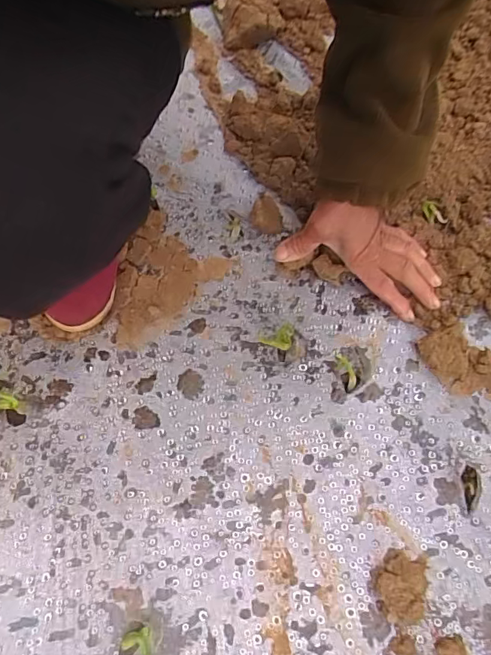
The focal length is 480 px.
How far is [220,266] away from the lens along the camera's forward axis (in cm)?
49.1

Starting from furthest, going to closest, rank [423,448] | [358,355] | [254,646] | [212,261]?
1. [212,261]
2. [358,355]
3. [423,448]
4. [254,646]

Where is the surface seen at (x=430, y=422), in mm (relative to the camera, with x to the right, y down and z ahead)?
(156, 79, 400)

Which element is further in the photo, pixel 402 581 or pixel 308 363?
pixel 308 363

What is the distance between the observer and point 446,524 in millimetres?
366

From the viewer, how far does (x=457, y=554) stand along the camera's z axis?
1.174 ft

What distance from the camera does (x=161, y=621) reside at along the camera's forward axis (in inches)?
13.50

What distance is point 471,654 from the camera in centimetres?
33.4

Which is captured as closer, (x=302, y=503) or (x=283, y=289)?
(x=302, y=503)

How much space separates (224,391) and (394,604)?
207 millimetres

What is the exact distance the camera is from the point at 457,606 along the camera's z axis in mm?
346

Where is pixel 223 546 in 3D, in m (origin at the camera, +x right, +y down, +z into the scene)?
(-0.017, 0.168, 0.365)

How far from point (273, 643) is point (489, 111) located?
0.61 metres

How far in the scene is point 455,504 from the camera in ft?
1.21

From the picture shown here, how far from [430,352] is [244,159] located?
302 millimetres

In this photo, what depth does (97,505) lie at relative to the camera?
1.243 ft

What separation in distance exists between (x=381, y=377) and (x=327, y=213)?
154 mm

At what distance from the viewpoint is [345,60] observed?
38.9 centimetres

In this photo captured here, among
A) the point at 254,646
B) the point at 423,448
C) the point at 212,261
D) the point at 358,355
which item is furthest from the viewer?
the point at 212,261

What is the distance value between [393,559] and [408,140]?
1.088 ft

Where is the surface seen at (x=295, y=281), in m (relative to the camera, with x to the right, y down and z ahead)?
(0.050, -0.046, 0.478)

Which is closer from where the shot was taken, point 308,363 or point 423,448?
point 423,448

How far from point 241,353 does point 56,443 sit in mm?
177
